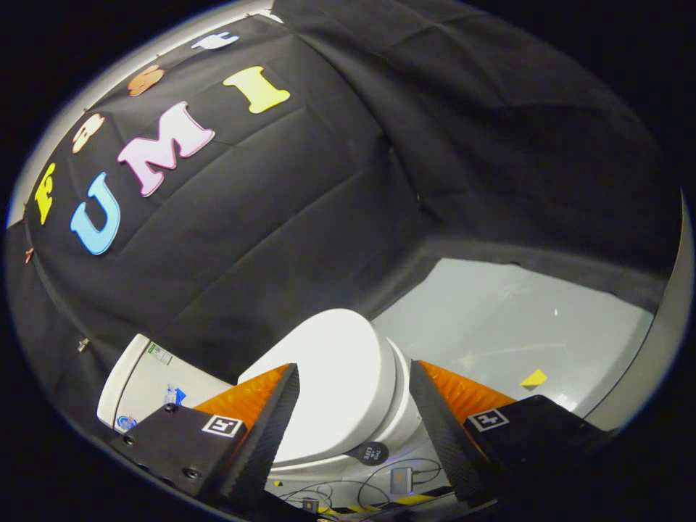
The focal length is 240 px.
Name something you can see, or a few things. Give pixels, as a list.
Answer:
- closed lid (333, 384)

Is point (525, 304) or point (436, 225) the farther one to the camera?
point (436, 225)

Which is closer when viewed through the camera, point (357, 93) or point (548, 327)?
point (548, 327)

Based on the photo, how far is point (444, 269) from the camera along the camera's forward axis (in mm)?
843

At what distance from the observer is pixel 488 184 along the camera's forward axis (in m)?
0.620

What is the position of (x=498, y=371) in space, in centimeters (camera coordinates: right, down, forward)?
(32.9, 27.5, 39.1)

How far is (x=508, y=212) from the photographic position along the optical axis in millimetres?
621

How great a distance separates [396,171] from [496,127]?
1.640 feet

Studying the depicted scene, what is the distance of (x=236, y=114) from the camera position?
63.6 centimetres

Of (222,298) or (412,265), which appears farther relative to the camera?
(412,265)

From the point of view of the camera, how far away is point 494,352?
17.31 inches

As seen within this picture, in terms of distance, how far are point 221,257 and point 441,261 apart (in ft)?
2.741

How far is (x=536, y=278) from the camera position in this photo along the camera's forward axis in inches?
19.71

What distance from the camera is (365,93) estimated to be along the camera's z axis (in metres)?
0.698

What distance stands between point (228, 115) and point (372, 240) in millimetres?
804

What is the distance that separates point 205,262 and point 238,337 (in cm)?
37.6

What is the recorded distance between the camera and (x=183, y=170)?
635 mm

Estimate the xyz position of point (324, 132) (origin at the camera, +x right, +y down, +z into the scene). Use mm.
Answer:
(-90, -547, 758)
